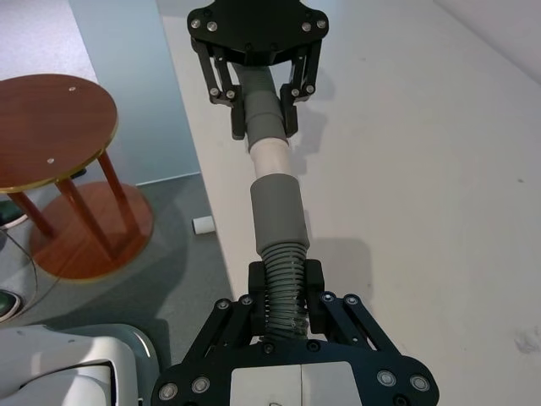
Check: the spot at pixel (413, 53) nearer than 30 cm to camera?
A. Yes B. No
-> B
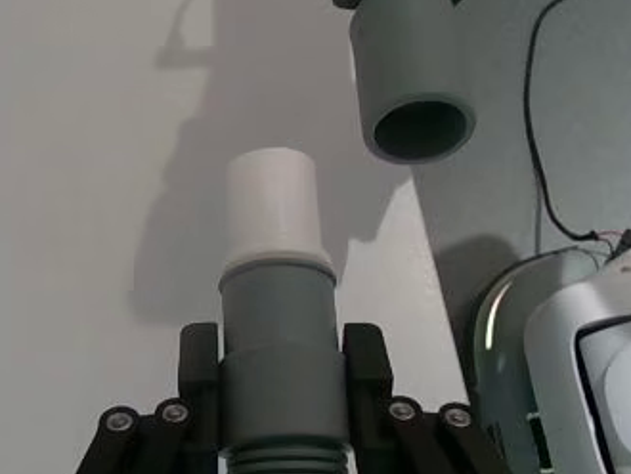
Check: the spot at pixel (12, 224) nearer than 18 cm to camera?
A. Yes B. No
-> B
